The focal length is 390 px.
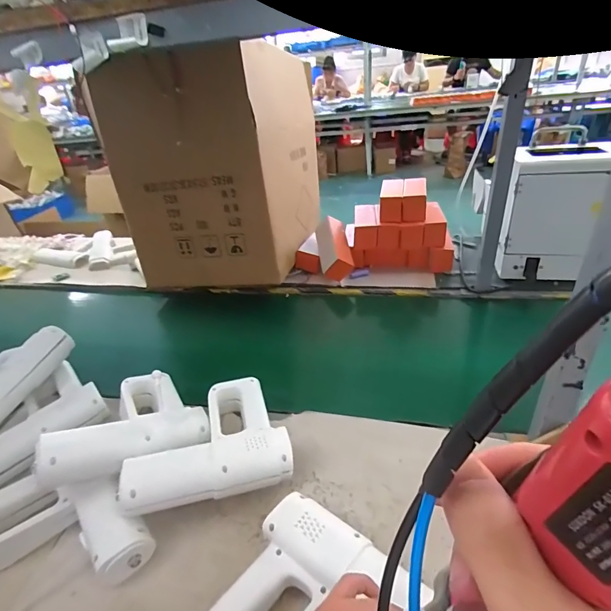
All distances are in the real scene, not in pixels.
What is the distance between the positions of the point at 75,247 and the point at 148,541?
1.308 m

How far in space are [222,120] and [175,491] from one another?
0.702 metres

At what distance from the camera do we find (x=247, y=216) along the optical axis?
0.873 meters

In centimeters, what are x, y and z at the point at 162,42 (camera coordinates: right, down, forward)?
(-14.5, -26.8, 39.1)

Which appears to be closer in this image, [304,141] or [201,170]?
[201,170]

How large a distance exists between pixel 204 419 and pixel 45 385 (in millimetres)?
359

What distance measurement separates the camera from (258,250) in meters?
0.902

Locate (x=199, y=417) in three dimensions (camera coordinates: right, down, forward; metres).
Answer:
(-0.155, 0.165, 0.567)

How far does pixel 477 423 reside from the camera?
0.386ft

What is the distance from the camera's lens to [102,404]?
2.113 feet

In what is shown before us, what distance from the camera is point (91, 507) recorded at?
1.588ft

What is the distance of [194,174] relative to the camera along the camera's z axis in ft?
2.846

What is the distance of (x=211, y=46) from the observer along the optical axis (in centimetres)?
74.5

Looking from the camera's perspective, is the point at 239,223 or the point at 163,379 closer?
the point at 163,379

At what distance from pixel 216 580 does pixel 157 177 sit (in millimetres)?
784

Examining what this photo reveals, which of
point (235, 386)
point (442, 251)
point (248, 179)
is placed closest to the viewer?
point (235, 386)

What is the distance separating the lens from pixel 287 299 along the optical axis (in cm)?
100.1

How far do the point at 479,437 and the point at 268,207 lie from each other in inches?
31.64

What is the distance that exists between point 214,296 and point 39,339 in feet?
1.446

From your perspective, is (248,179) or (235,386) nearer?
(235,386)

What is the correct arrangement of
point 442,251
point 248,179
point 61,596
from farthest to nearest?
point 442,251, point 248,179, point 61,596

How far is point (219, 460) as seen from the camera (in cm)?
48.1

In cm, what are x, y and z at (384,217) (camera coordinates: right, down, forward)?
(20.1, -22.4, 98.6)
